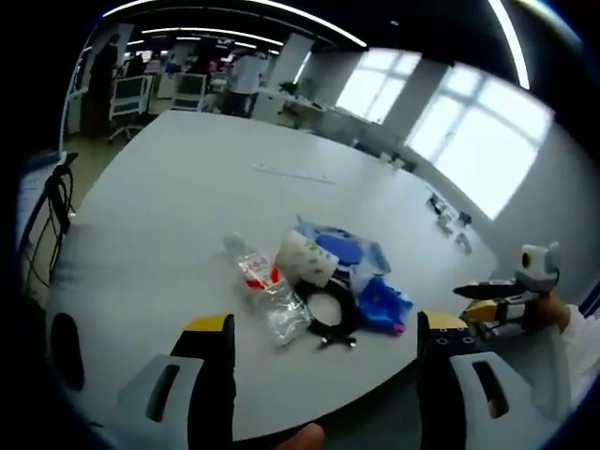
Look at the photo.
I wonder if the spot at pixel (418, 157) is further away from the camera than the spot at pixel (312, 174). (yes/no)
yes

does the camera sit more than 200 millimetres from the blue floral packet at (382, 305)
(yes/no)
yes

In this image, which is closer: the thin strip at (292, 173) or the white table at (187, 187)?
white table

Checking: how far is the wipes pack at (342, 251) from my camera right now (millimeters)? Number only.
405

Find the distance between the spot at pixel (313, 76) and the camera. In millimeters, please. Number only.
4500

